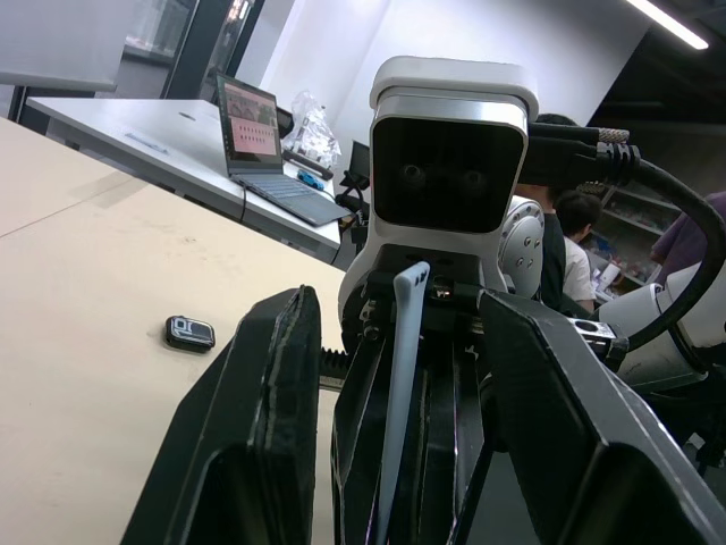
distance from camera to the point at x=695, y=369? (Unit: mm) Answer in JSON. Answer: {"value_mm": 245}
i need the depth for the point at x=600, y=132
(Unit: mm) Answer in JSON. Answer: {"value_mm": 127}
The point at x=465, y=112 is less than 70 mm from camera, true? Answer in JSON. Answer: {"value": false}
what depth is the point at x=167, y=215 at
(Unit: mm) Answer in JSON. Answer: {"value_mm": 588}
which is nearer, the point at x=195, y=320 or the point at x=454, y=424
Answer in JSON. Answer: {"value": "point at x=454, y=424"}
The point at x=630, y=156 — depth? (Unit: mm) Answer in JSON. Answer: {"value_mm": 125}
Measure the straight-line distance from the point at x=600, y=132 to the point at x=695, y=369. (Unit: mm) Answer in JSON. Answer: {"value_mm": 191}
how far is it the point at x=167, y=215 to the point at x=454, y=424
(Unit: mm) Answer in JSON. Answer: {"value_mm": 572}
